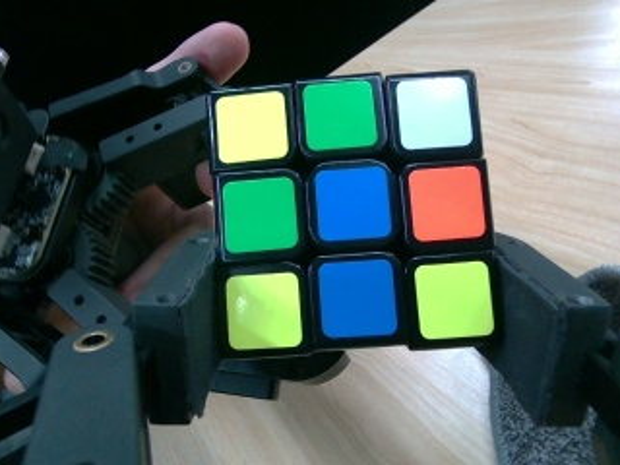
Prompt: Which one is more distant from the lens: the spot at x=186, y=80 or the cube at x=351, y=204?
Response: spot at x=186, y=80

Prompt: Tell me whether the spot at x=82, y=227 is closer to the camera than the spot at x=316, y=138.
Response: No.

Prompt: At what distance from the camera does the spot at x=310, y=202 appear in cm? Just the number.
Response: 8.6

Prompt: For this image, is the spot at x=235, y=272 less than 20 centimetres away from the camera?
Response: Yes.

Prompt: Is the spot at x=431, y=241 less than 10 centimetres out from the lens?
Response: Yes.

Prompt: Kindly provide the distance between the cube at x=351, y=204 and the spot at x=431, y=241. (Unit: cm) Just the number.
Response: 1.8

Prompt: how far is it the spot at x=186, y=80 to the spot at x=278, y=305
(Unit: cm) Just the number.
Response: 9.9

